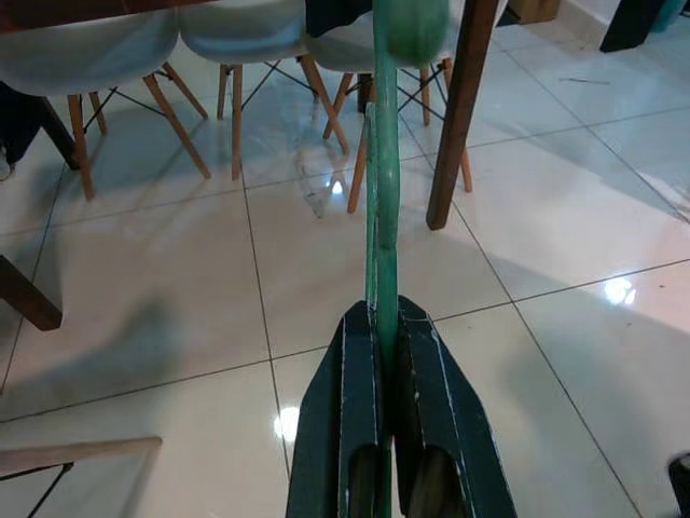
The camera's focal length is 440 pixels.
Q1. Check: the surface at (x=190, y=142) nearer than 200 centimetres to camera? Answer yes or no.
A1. Yes.

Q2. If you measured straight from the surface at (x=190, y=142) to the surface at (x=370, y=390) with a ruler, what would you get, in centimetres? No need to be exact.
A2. About 134 centimetres apart.

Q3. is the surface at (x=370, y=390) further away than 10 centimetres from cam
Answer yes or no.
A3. No.

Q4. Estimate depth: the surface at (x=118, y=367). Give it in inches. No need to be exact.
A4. The camera is 38 inches from the surface at (x=118, y=367).

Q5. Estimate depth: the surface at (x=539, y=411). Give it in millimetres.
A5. I'd say 873 millimetres.

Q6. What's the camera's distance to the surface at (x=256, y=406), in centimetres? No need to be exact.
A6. 90 centimetres from the camera.

